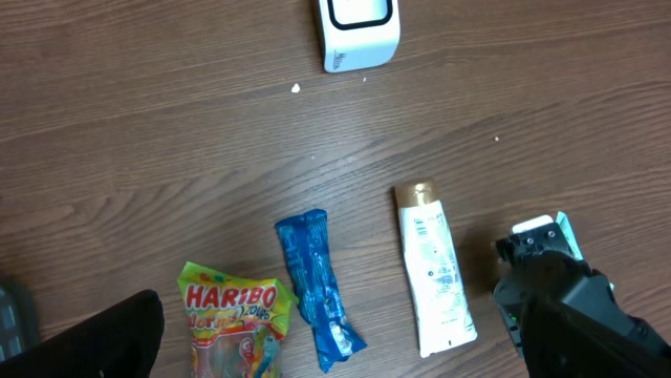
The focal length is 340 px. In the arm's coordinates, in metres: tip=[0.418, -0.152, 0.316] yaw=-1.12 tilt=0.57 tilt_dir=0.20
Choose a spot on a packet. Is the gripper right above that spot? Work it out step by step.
Packet: at (238, 308)
Where the gripper would land: (294, 244)
Gap right in the picture ≈ -0.059 m
Gap up in the picture ≈ -0.067 m
Picture right, in the arm's axes = (cos(yaw), sin(yaw)) = (cos(-1.12), sin(-1.12)) = (0.436, -0.900)
Picture up, in the arm's axes = (-sin(yaw), cos(yaw)) = (0.900, 0.436)
Move = gap right × picture right + gap up × picture up = -0.059 × (0.436, -0.900) + (-0.067) × (0.900, 0.436) = (-0.086, 0.024) m
Goal = tip + move = (0.418, -0.152) + (-0.086, 0.024) = (0.332, -0.128) m
Distance to move = √((-0.086)² + 0.024²) = 0.089 m
Lined up (within 0.02 m)? 0.089 ≥ 0.02, so no
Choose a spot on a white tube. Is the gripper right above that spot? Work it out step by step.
White tube: at (446, 326)
Where the gripper would land: (294, 244)
Gap right in the picture ≈ 0.184 m
Gap up in the picture ≈ -0.099 m
Picture right, in the arm's axes = (cos(yaw), sin(yaw)) = (cos(-1.12), sin(-1.12)) = (0.436, -0.900)
Picture up, in the arm's axes = (-sin(yaw), cos(yaw)) = (0.900, 0.436)
Move = gap right × picture right + gap up × picture up = 0.184 × (0.436, -0.900) + (-0.099) × (0.900, 0.436) = (-0.009, -0.209) m
Goal = tip + move = (0.418, -0.152) + (-0.009, -0.209) = (0.409, -0.361) m
Distance to move = √((-0.009)² + (-0.209)²) = 0.209 m
Lined up (within 0.02 m)? 0.209 ≥ 0.02, so no
